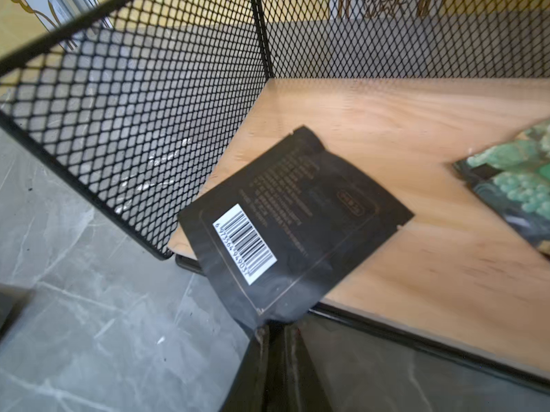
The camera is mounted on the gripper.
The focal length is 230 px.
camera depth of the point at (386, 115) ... 146 millimetres.
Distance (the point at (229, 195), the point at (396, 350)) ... 98 millimetres.
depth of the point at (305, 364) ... 72 millimetres.
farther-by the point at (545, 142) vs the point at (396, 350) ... 21 millimetres.
